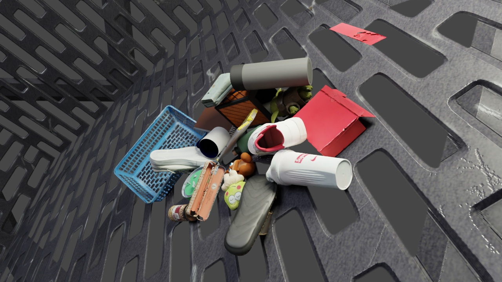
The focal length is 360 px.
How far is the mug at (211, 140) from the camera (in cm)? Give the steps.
Opposite edges: (202, 153), (227, 130)
True size parallel to the image plane ~ 12.3 cm
Size in pixels = sqrt((227 - 202)**2 + (153 - 130)**2) = 34 px
Depth = focal length * true size / size in pixels = 360 * 12.3 / 34 = 130.2 cm
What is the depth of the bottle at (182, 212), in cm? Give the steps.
Opposite edges: (169, 218), (196, 217)
True size parallel to the image plane ~ 9.0 cm
Size in pixels = sqrt((196 - 169)**2 + (218 - 217)**2) = 27 px
Depth = focal length * true size / size in pixels = 360 * 9.0 / 27 = 120.0 cm
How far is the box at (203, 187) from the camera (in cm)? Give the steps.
Opposite edges: (217, 164), (196, 218)
True size parallel to the image plane ~ 18.6 cm
Size in pixels = sqrt((217 - 196)**2 + (218 - 164)**2) = 58 px
Depth = focal length * true size / size in pixels = 360 * 18.6 / 58 = 115.4 cm
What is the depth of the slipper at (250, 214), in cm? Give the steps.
Opposite edges: (264, 175), (234, 255)
True size parallel to the image plane ~ 22.4 cm
Size in pixels = sqrt((264 - 234)**2 + (255 - 175)**2) = 85 px
Depth = focal length * true size / size in pixels = 360 * 22.4 / 85 = 94.9 cm
